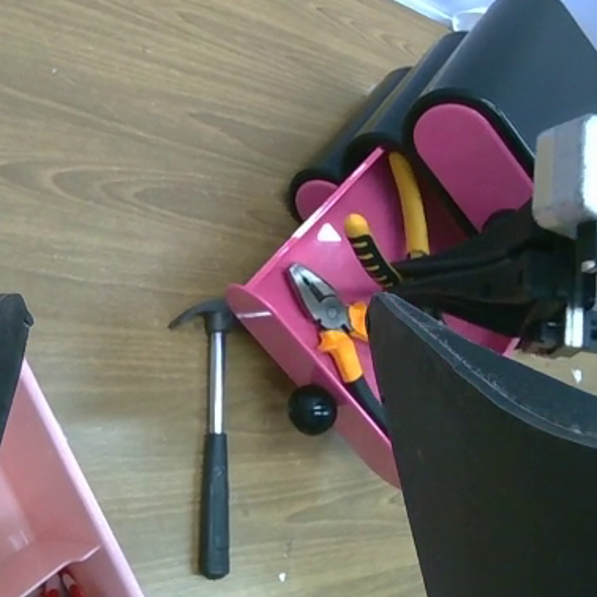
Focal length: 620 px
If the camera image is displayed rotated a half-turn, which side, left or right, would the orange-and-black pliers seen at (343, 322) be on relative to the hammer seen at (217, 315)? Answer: left
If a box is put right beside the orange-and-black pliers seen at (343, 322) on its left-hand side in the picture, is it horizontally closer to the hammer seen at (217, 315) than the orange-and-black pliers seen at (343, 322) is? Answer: yes
